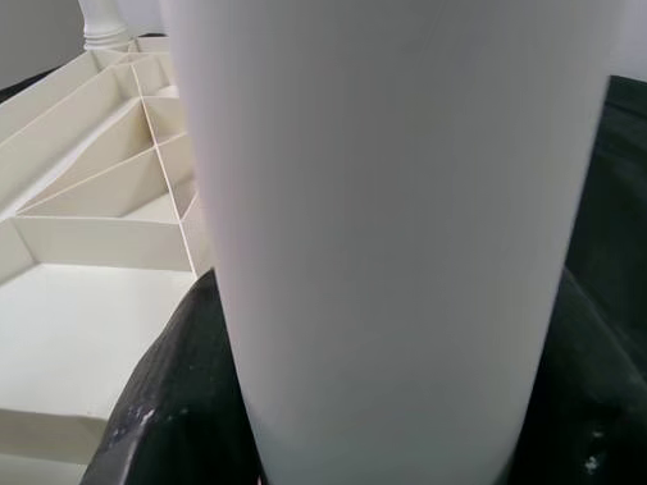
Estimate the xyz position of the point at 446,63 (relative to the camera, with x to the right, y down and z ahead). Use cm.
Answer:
(1.1, -1.5, 4.4)

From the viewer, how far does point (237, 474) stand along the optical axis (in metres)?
0.062

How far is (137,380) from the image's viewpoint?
63 mm

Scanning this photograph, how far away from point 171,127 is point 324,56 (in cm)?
41.3

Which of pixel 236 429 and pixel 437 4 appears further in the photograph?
pixel 236 429

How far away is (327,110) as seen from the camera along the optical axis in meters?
0.046

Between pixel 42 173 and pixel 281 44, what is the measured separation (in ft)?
1.306

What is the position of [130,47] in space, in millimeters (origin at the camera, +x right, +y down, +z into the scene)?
(-185, -186, 483)

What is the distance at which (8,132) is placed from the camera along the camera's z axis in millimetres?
367

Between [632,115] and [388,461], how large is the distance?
536 millimetres

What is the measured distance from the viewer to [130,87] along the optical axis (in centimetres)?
48.1

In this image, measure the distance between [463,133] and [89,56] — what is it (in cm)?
50.0

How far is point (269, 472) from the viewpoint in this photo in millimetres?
64

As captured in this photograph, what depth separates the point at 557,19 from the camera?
43mm

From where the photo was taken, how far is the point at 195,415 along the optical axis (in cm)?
5.6

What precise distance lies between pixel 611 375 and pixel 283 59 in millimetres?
48

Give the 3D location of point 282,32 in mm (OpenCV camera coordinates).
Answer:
(-4, -18, 44)

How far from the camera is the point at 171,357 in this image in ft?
0.204
